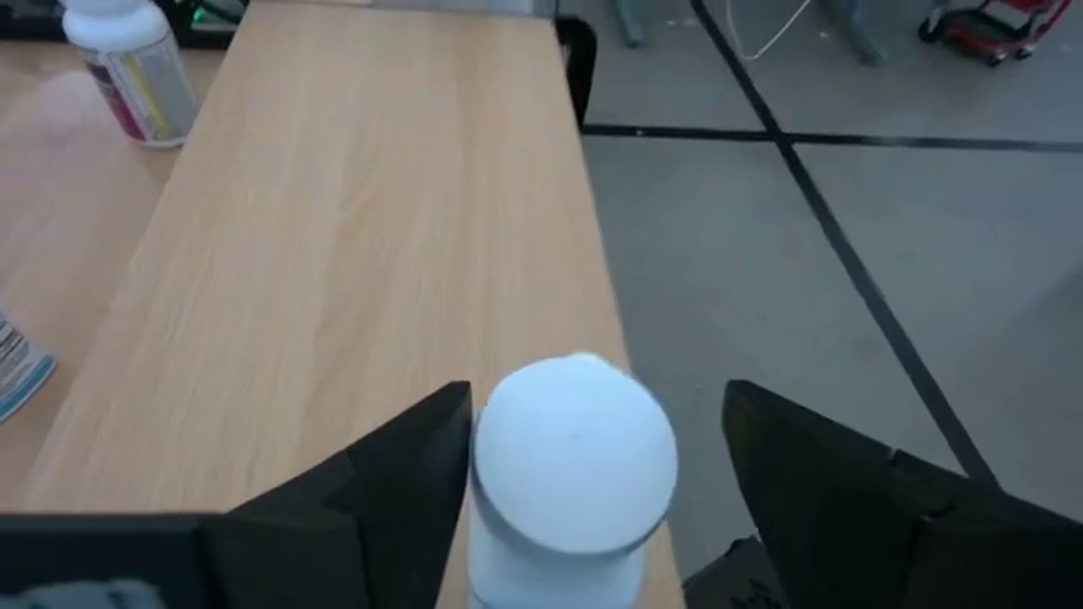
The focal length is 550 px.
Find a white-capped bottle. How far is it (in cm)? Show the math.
Position in the image: (572, 459)
Endpoints: (471, 481), (676, 481)
Size in pixels = 676 − 471 = 205 px
Real size ≈ 3.4 cm
Distance from the camera = focal length × real size ÷ size in pixels = 550 × 3.4 ÷ 205 = 9.1 cm
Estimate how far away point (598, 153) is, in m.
1.923
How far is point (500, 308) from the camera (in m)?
0.224
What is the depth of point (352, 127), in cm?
28.4
